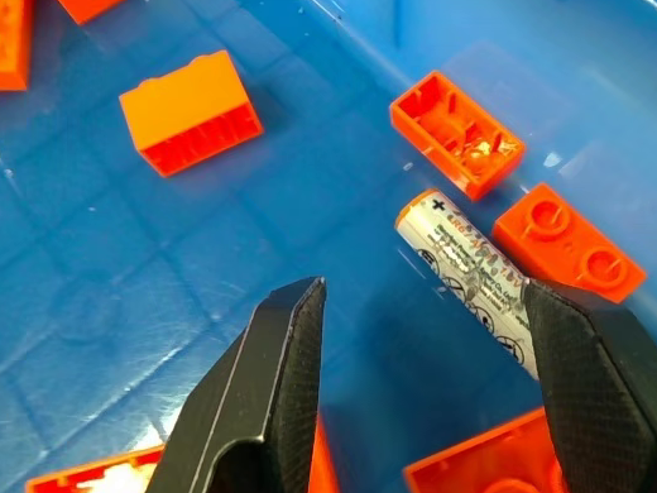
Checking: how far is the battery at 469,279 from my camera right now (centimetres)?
12.0 centimeters
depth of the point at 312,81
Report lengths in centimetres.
16.2 centimeters
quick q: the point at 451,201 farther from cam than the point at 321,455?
yes
